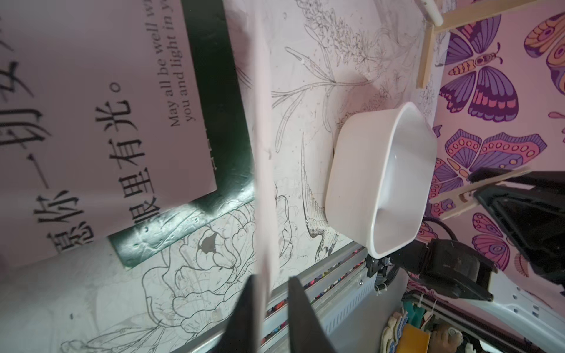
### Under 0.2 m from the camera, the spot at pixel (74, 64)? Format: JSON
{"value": true}

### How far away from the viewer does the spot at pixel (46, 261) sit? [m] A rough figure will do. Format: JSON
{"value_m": 0.09}

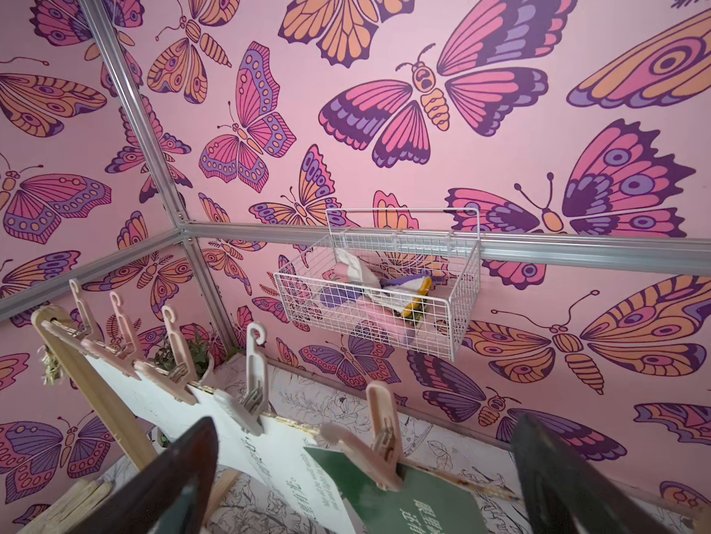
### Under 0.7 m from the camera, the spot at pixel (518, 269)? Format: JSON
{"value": true}

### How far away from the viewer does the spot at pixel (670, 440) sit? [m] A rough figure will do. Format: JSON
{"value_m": 0.44}

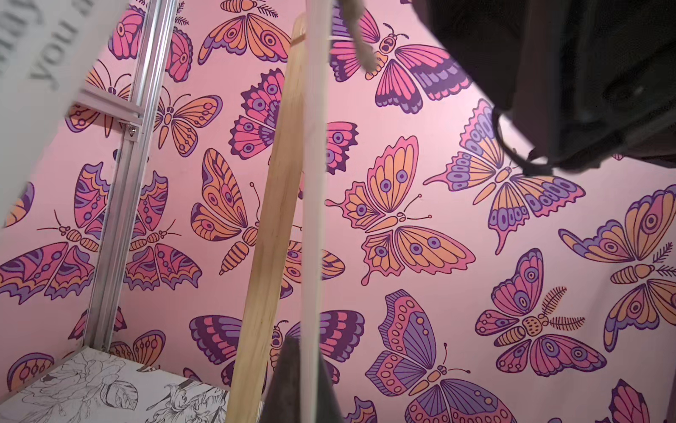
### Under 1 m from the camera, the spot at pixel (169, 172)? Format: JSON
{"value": true}

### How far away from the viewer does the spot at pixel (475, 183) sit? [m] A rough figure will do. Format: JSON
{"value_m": 0.53}

